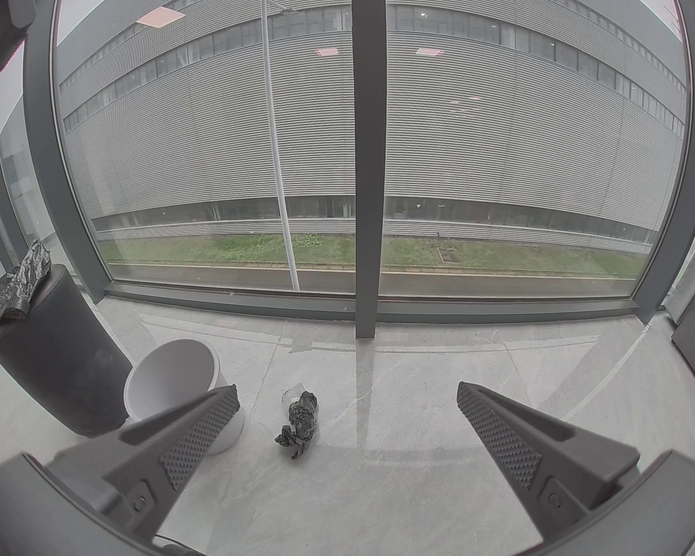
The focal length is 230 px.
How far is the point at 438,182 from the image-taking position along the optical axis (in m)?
0.633

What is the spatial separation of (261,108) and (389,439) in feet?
3.081

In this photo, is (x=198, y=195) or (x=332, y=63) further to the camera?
(x=198, y=195)

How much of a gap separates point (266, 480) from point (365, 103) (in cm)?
84.7

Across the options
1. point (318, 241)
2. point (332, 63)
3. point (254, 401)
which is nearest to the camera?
point (332, 63)

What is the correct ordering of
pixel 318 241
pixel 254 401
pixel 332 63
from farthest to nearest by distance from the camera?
1. pixel 318 241
2. pixel 254 401
3. pixel 332 63

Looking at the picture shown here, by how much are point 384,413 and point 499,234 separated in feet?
2.165

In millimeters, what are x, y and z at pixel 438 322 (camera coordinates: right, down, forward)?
(330, 164, 819)

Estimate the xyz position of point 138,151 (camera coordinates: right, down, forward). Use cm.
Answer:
(-76.5, -45.8, 60.7)

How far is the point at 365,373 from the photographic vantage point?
0.675 meters

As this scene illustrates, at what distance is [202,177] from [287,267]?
43.5cm

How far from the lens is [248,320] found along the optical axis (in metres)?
0.856

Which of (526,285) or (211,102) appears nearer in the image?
(211,102)

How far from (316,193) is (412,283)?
0.456 metres

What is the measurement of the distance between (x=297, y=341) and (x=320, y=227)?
39.0cm

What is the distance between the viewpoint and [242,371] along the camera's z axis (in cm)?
67.6

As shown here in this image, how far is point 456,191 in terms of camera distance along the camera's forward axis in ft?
2.099

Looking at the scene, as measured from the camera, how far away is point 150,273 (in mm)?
938

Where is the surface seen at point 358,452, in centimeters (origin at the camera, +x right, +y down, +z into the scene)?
(2.8, 41.8, 48.9)

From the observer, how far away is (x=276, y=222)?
2.445 ft

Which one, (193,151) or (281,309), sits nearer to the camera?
(193,151)

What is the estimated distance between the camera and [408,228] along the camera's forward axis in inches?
28.48

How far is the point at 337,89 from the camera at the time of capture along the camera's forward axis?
50.9 cm
